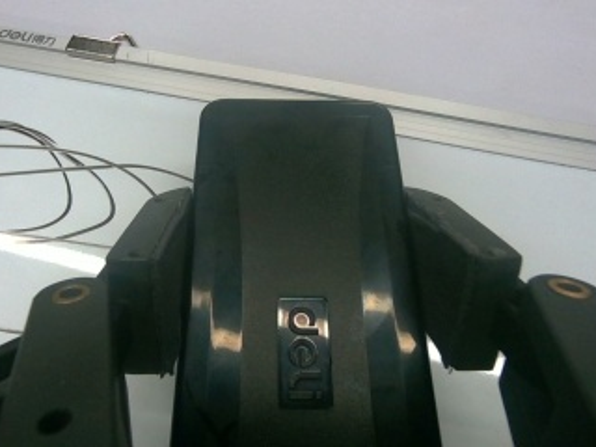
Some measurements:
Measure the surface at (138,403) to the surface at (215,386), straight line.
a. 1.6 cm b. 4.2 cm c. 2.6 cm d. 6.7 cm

b

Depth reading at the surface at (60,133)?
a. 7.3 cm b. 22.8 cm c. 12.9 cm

c

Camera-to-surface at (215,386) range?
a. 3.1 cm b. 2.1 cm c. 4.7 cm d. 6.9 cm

d

